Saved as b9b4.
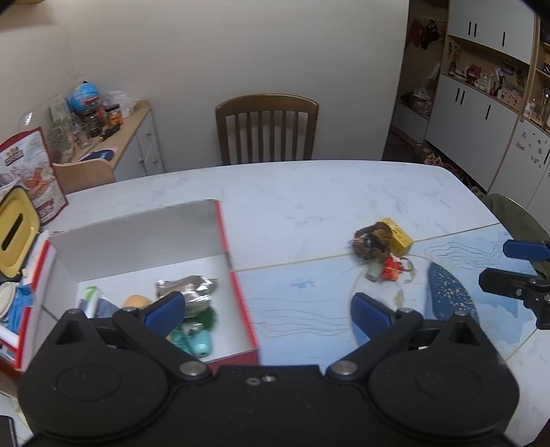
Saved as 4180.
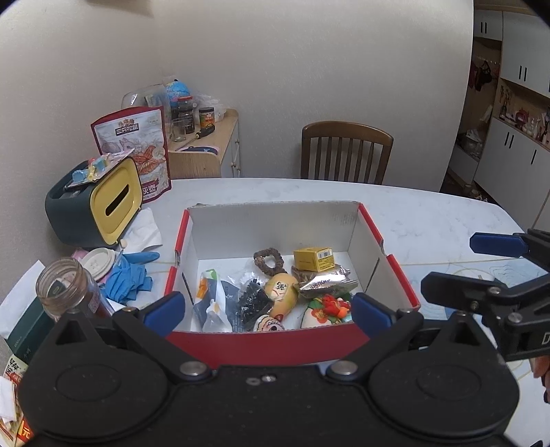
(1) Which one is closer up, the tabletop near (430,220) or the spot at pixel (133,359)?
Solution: The spot at pixel (133,359).
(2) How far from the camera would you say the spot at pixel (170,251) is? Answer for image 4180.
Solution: ~45.3cm.
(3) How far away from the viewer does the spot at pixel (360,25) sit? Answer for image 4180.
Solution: ~83.0cm.
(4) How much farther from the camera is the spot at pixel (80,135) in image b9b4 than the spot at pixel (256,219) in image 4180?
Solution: 27.6cm.
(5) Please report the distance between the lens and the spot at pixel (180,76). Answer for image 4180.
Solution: ~98.4cm.
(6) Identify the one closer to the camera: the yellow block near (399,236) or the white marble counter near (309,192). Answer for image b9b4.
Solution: The yellow block.
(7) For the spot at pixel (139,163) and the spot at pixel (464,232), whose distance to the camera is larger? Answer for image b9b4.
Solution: The spot at pixel (139,163).
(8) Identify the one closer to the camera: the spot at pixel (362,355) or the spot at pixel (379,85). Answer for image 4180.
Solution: The spot at pixel (362,355).
